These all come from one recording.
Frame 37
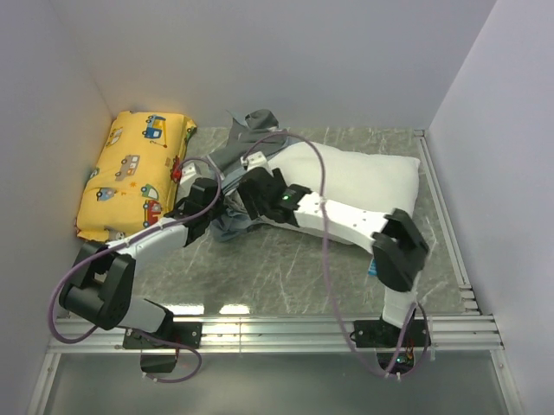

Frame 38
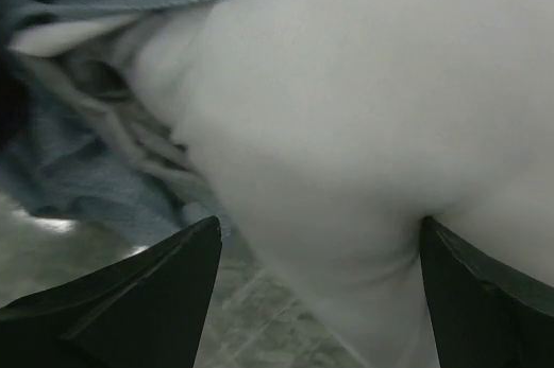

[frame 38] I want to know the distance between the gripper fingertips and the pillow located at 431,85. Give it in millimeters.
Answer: 63 mm
